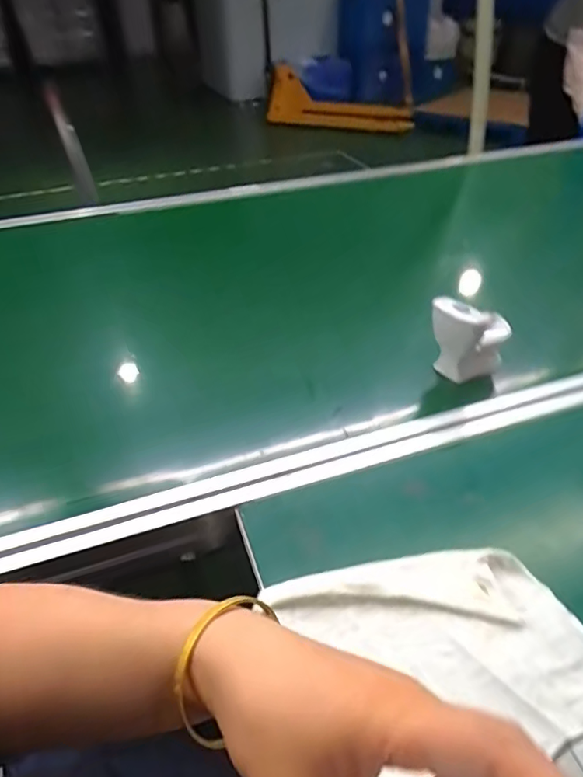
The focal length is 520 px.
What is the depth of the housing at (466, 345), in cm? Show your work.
Endpoints: (459, 300), (459, 384)
Actual size ≈ 10.3 cm
Apparent size = 384 - 300 = 84 px
Distance from the camera = focal length · actual size / apparent size = 520 · 10.3 / 84 = 63.8 cm
